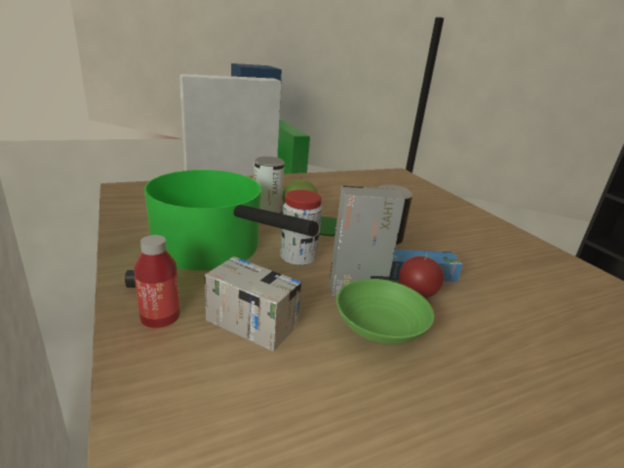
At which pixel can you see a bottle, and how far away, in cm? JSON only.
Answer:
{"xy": [156, 284], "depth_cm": 51.4}

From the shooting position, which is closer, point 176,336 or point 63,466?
point 176,336

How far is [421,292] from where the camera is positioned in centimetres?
63.6

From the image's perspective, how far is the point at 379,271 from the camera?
24.82 inches

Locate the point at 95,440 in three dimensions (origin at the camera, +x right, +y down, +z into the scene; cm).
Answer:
(-21.1, 20.1, 39.2)

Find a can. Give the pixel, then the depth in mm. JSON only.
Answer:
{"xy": [270, 181], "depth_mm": 867}

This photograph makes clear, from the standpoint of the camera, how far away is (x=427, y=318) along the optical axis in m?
0.57

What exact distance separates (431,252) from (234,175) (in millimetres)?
407

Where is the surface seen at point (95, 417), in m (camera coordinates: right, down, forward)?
(-0.223, 0.189, 0.413)

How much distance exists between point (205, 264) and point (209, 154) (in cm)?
131.1

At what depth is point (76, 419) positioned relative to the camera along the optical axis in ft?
4.54

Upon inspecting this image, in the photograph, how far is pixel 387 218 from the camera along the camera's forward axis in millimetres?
591

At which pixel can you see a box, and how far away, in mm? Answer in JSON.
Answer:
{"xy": [253, 301], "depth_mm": 506}

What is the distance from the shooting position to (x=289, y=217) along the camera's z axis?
0.57 m

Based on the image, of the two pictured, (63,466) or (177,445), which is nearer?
(177,445)

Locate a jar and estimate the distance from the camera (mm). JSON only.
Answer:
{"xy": [296, 243], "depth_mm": 697}

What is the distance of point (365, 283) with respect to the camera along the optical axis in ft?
2.06

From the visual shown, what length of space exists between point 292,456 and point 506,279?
535mm

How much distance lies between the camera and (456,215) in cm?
101.1

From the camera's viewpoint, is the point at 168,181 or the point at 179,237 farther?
the point at 168,181

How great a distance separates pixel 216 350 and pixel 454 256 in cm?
44.8
